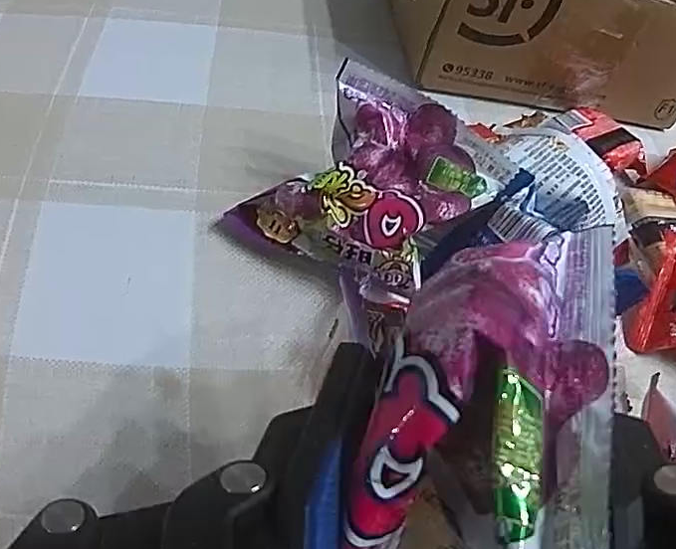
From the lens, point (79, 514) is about 8 cm away.
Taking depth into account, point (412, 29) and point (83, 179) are 26 cm apart.
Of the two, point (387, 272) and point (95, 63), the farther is point (95, 63).
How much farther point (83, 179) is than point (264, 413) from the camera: 5 cm.
